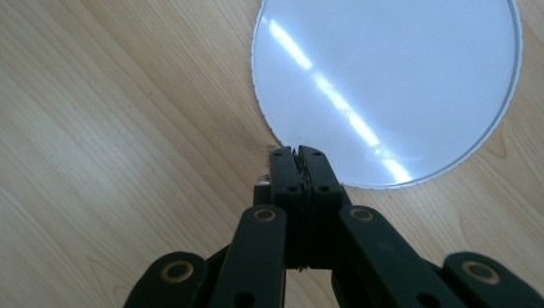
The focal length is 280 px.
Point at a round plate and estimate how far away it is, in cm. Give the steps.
Pixel: (386, 75)
Edges: (257, 94), (512, 94)
Apparent span = 512 - 257 = 255 px
Real span ≈ 16.5 cm
Depth = focal length · real span / apparent span = 280 · 16.5 / 255 = 18.1 cm
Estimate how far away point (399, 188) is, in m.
0.198
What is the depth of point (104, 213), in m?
0.209
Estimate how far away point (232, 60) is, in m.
0.193
